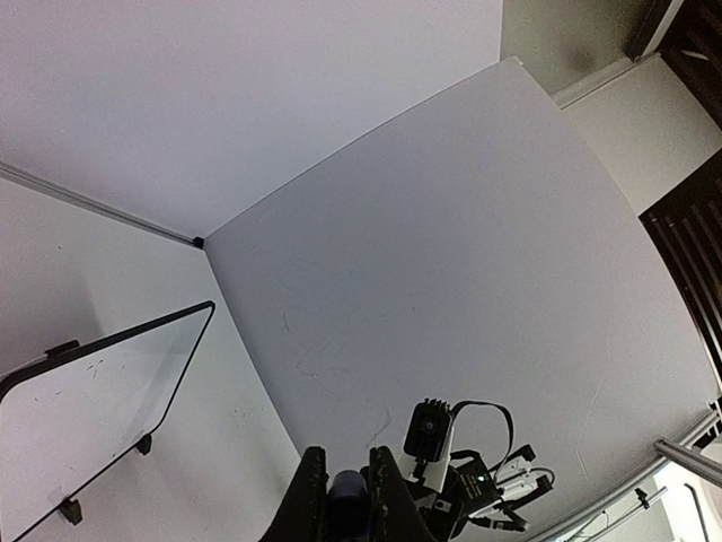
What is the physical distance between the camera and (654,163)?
1097 millimetres

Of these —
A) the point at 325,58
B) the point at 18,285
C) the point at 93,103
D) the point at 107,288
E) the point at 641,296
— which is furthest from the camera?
the point at 641,296

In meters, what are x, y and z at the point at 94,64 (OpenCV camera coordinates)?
(-0.361, -0.279, 0.406)

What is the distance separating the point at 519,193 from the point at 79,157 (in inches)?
35.39

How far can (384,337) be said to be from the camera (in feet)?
2.765

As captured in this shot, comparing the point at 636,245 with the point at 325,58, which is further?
the point at 636,245

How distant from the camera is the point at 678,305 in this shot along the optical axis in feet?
2.181

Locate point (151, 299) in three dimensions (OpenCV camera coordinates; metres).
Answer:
(-0.366, 0.065, 0.639)

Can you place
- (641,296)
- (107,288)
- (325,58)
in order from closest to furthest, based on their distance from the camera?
(107,288)
(325,58)
(641,296)

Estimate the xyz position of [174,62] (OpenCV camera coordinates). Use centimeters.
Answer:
(-26.9, -30.5, 48.6)

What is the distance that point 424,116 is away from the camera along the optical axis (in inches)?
36.16

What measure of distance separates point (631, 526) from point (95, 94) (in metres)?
3.748

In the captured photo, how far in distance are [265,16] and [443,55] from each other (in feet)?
1.521

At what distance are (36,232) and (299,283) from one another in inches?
23.49

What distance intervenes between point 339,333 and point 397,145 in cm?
48.0

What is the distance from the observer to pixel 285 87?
0.663 metres

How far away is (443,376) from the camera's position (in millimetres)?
792

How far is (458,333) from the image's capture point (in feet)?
2.629

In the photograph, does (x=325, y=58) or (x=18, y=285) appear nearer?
(x=18, y=285)

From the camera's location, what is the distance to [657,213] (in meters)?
1.667

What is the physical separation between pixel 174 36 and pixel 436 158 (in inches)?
25.27

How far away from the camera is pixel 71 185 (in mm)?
560

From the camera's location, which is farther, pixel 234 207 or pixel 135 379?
pixel 234 207
